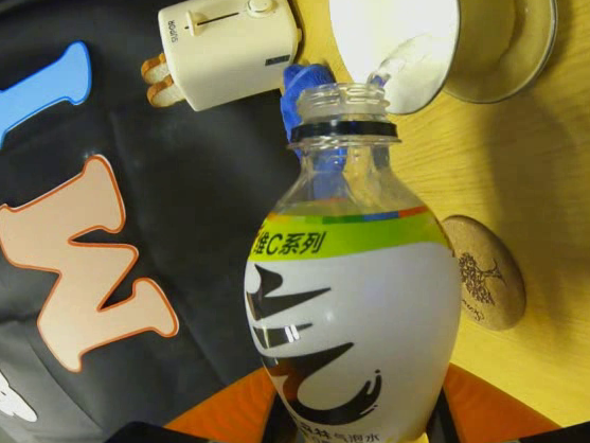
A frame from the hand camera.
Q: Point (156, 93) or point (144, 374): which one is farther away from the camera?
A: point (144, 374)
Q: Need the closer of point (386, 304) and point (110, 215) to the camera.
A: point (386, 304)
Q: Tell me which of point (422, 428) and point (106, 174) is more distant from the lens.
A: point (106, 174)
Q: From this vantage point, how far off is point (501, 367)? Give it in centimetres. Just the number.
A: 27.4
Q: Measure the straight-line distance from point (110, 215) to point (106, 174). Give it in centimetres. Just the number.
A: 9.0
